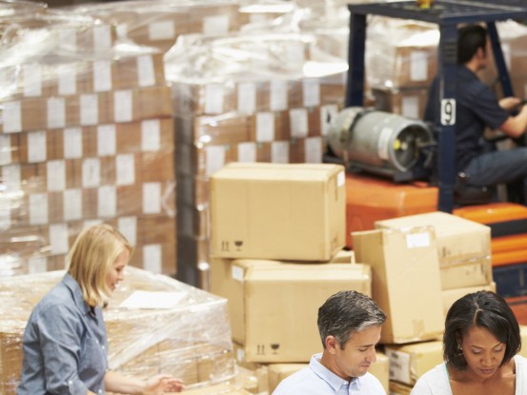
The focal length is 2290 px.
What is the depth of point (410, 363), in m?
11.002
